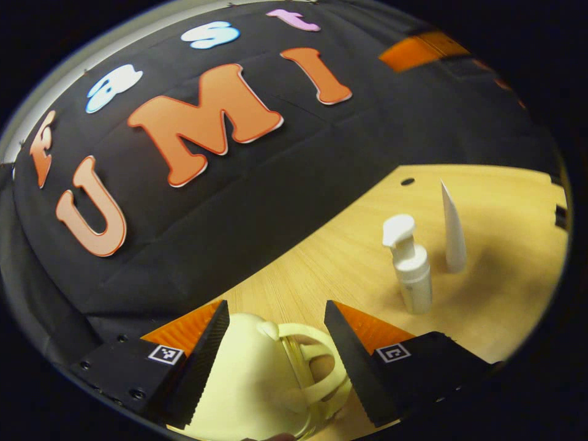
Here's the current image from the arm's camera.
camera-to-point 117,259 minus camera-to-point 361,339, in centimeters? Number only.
35.9
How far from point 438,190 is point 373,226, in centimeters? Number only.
24.8
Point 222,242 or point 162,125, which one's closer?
point 162,125
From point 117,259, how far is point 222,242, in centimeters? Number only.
39.3
